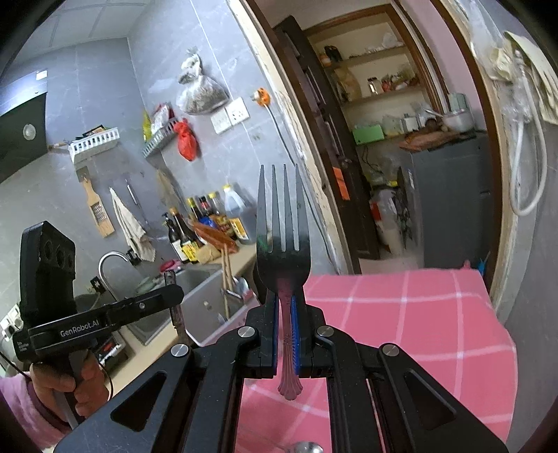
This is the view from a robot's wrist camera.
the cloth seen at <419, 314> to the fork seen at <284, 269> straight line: 30.0cm
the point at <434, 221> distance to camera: 87.8cm
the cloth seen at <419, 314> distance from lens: 27.6cm
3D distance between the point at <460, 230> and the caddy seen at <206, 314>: 117.5cm
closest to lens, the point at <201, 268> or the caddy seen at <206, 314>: the caddy seen at <206, 314>
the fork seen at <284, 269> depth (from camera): 10.6cm
